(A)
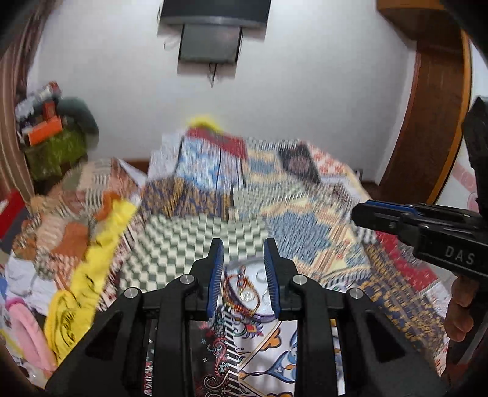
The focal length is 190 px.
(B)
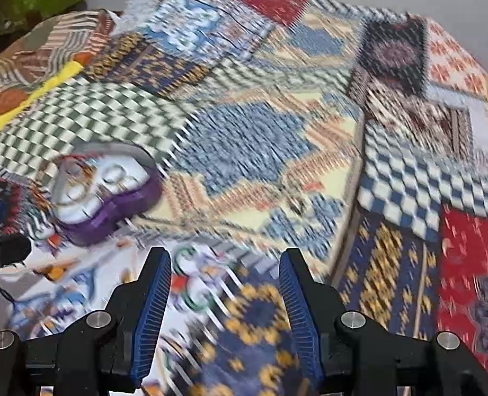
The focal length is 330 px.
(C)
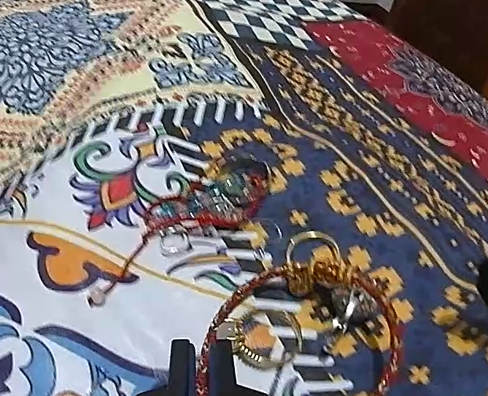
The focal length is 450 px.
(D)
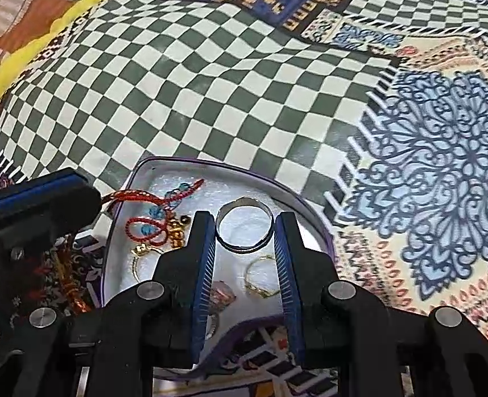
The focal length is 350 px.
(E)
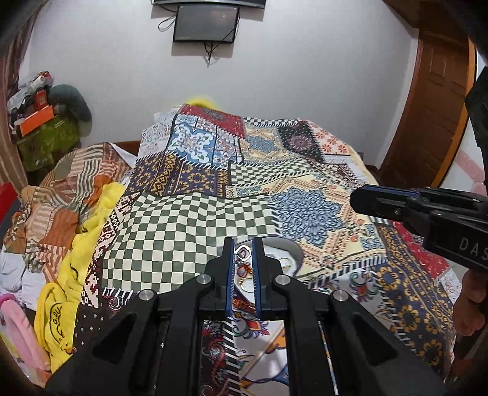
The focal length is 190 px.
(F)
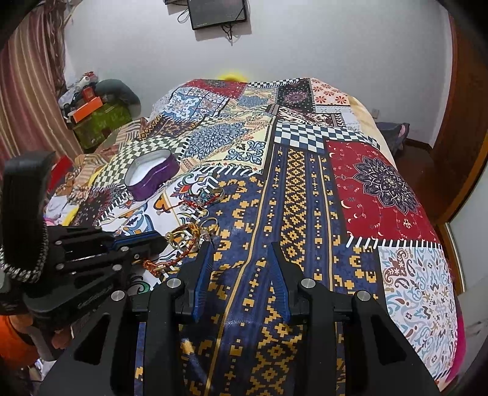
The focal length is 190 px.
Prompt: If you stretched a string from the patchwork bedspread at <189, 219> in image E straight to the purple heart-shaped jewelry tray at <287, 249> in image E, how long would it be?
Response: 145 mm

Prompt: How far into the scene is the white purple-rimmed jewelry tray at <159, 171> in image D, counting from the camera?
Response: 163 mm

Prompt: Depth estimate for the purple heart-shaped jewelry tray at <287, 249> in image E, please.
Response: 233 mm

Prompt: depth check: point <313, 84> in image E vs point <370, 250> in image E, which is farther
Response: point <313, 84> in image E

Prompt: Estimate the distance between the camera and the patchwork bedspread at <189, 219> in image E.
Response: 268 mm

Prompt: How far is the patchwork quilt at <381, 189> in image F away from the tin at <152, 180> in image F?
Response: 337 mm

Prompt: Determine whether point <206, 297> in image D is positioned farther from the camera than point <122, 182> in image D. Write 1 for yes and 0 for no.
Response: 0

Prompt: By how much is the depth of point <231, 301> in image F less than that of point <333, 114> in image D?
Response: 69 mm

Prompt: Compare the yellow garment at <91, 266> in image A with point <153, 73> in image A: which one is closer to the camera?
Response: the yellow garment at <91, 266> in image A

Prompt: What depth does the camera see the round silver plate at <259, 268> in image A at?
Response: 272 mm

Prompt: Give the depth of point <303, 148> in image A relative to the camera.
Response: 793 mm

